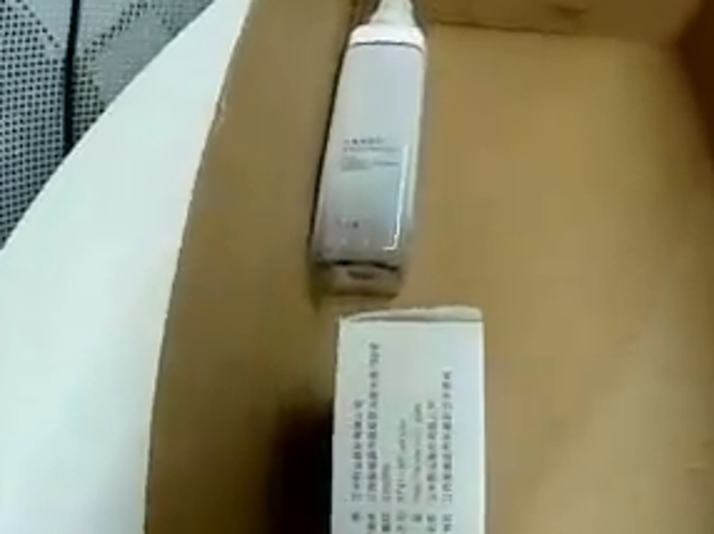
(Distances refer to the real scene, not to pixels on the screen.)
The Euclidean distance from the point at (178, 497) to the point at (635, 11) measures 8.9 inches.
From the lens, the point at (652, 135) is about 6.9 inches away.
The difference in camera distance, the point at (707, 447) minus the point at (430, 378), is 1.4 inches.
Judging by eye, the point at (635, 11) is 7.0 inches from the camera.
The point at (198, 400) lies at roughly 3.3 inches from the camera.
The point at (178, 497) sits 2.9 inches from the camera.
The Euclidean distance from the point at (652, 135) to the point at (707, 447) measures 4.6 inches.
